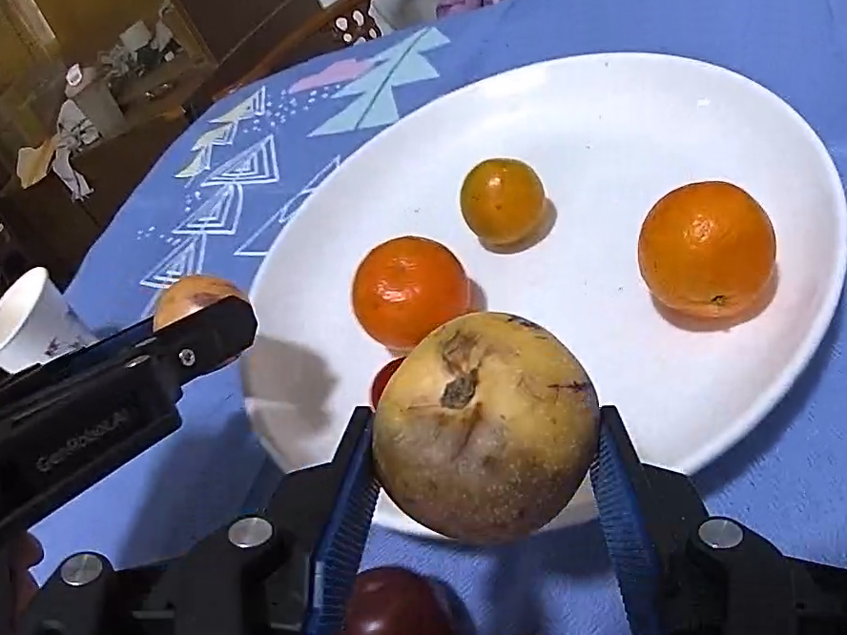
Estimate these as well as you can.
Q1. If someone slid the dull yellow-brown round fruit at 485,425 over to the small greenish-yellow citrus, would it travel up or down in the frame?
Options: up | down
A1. up

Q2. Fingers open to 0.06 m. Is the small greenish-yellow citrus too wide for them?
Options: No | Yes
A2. No

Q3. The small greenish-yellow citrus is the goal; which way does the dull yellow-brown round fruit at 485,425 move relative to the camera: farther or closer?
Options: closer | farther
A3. farther

